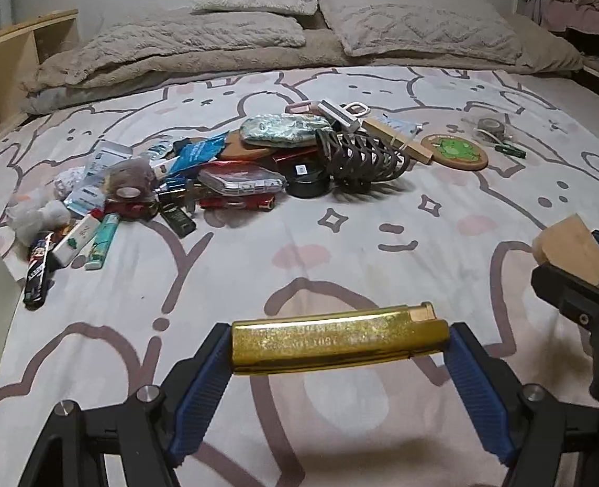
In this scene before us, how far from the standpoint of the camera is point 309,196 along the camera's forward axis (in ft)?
1.054

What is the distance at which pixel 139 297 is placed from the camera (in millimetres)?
235

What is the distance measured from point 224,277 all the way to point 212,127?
320 millimetres

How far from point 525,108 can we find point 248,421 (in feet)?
2.516

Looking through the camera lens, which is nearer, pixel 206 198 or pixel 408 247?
pixel 408 247

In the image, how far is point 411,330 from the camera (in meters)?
0.102

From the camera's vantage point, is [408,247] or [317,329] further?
[408,247]

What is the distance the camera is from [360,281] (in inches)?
9.23

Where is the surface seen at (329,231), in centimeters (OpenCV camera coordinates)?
(2.6, -1.0, 27.9)

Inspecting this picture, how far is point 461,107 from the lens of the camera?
522mm

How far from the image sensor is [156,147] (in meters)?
0.426

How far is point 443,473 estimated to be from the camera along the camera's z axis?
0.415 ft

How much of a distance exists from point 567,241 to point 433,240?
0.457 feet

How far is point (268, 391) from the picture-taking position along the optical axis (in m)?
0.175

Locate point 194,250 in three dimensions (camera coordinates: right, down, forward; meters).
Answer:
(-0.093, 0.006, 0.273)

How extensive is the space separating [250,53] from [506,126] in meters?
0.622

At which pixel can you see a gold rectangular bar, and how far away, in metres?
(339, 340), 0.104 metres
